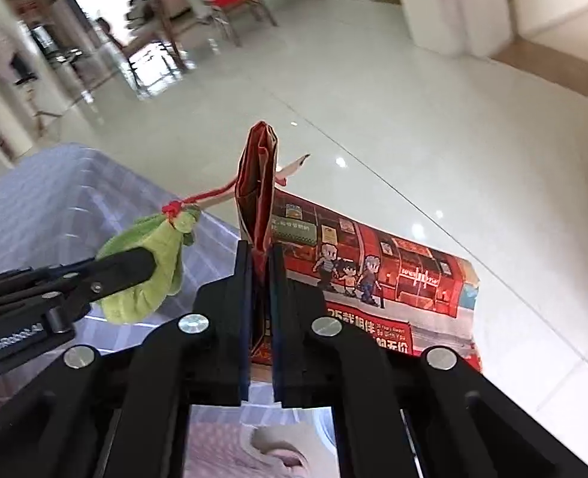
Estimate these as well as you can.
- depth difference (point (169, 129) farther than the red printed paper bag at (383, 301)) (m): 1.8
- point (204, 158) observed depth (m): 1.6
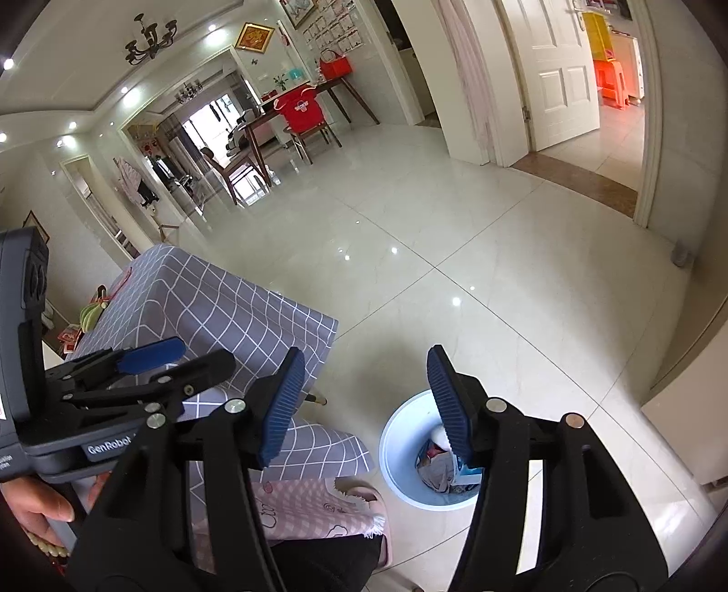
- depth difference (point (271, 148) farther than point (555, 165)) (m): 2.7
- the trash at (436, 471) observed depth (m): 0.5
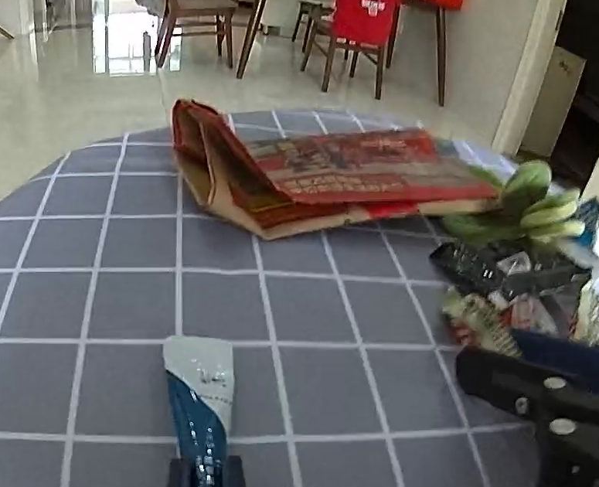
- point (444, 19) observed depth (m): 2.9
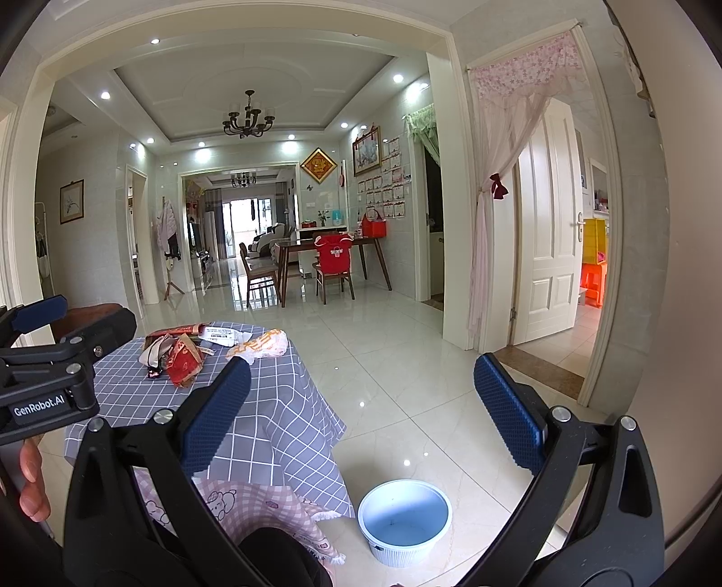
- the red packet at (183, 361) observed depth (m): 0.4
